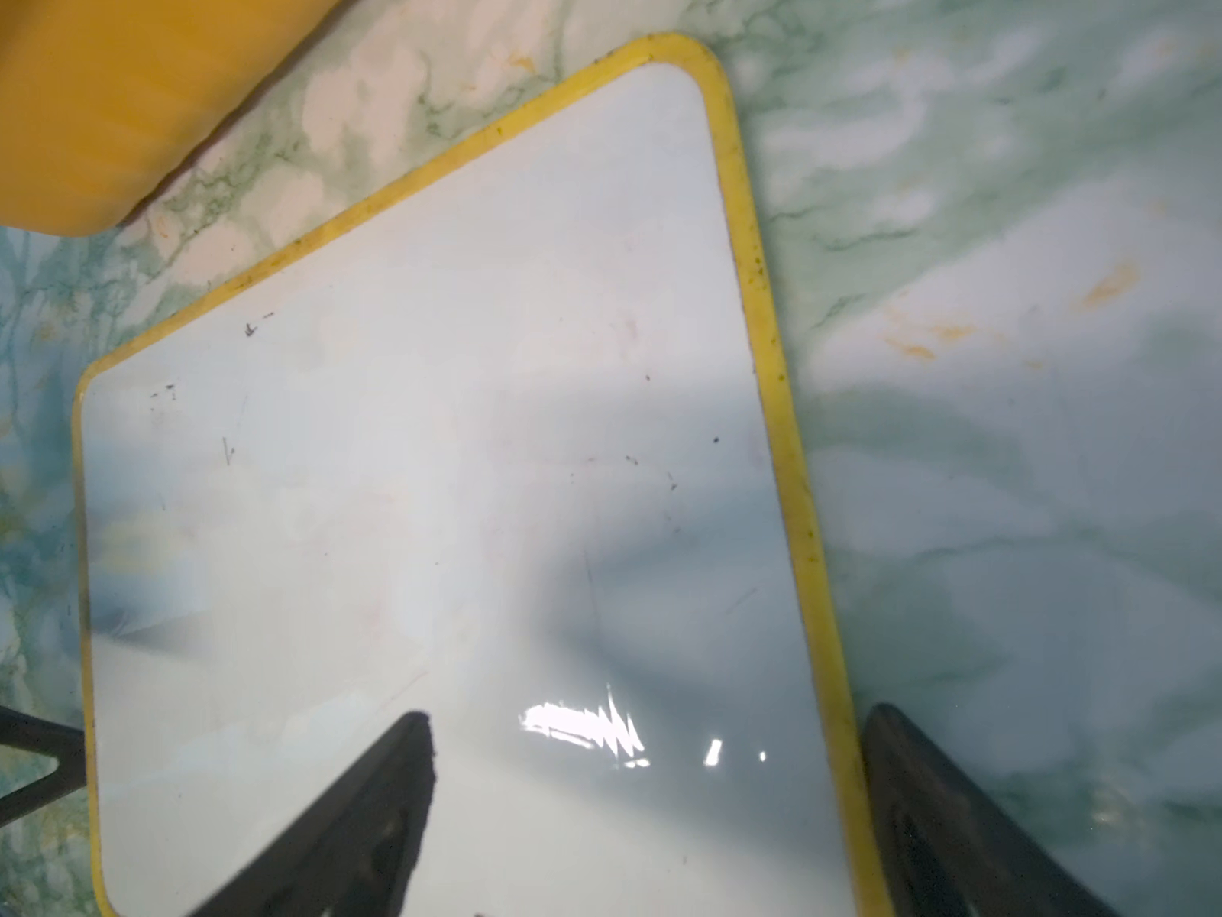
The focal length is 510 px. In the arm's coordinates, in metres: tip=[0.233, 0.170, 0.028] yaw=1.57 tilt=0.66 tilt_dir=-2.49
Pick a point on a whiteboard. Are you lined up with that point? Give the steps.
Whiteboard: at (428, 482)
Going straight down, the gripper lands at: (671, 697)
Gap right in the picture: about -0.072 m
Gap up in the picture: about 0.044 m
Picture right, in the arm's axes = (cos(yaw), sin(yaw)) = (cos(1.57), sin(1.57)) = (0.001, 1.000)
Picture up, in the arm's axes = (-sin(yaw), cos(yaw)) = (-1.000, 0.001)
Move = gap right * picture right + gap up * picture up = -0.072 * (0.001, 1.000) + 0.044 * (-1.000, 0.001) = (-0.044, -0.072) m
Goal = tip + move = (0.233, 0.170) + (-0.044, -0.072) = (0.189, 0.098) m
Distance to move = sqrt((-0.044)^2 + (-0.072)^2) = 0.084 m
Lined up (within 0.02 m)? 0.084 >= 0.02, so no
